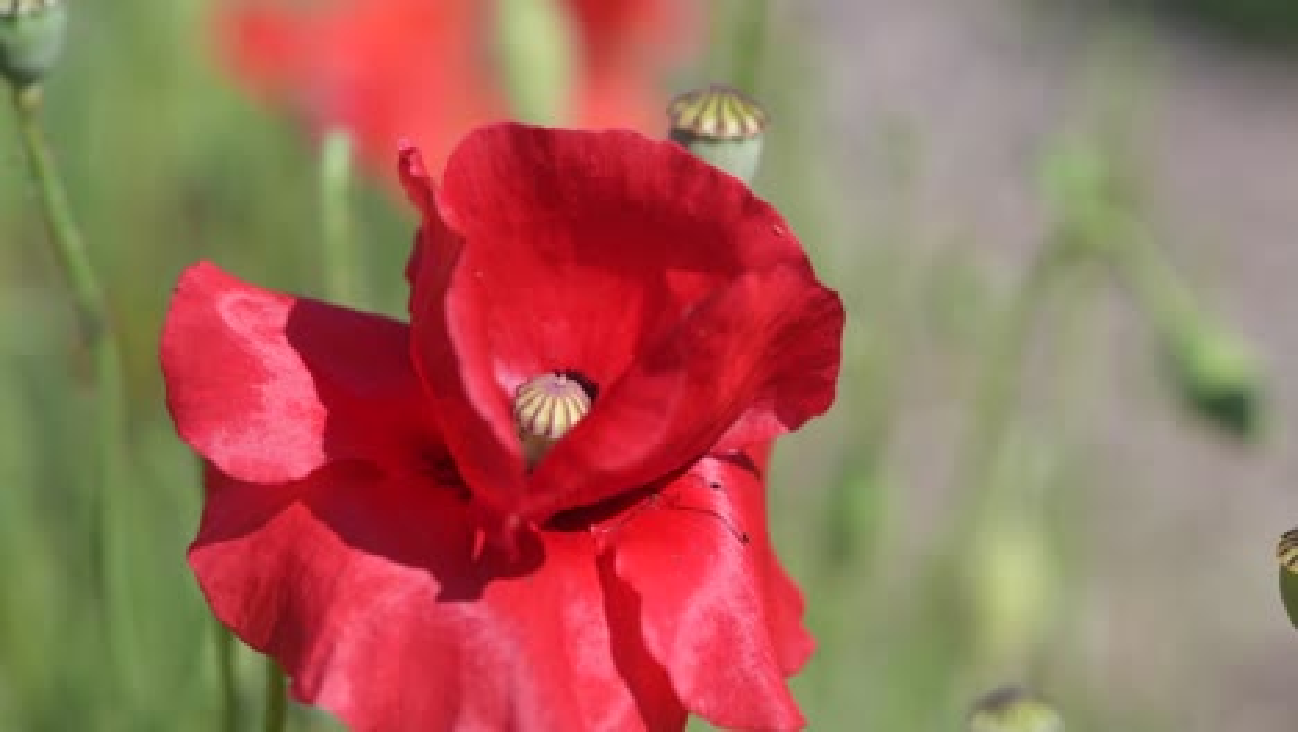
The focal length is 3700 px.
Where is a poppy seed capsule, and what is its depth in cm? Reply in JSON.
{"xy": [722, 128], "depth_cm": 45.3}
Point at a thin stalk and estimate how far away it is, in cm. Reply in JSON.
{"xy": [104, 367], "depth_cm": 48.8}
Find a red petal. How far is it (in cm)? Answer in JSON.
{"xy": [614, 309], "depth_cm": 43.5}
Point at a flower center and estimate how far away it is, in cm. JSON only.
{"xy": [547, 411], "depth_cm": 41.6}
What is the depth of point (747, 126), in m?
0.454
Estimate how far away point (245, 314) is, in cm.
42.9
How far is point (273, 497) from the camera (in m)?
0.421
